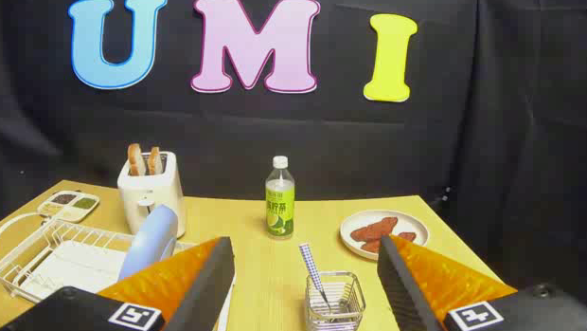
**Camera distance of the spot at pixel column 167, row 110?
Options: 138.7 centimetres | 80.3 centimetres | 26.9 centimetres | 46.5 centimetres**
80.3 centimetres

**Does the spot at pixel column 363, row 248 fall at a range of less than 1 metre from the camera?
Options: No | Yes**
Yes

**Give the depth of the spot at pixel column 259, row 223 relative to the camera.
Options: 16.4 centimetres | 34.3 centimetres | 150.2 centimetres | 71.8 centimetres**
71.8 centimetres

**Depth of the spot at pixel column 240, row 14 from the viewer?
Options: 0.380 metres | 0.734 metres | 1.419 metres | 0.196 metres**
0.734 metres

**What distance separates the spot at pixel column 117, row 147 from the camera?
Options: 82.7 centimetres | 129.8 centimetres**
82.7 centimetres

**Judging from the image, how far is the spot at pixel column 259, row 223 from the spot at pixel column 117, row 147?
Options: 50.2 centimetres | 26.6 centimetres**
50.2 centimetres

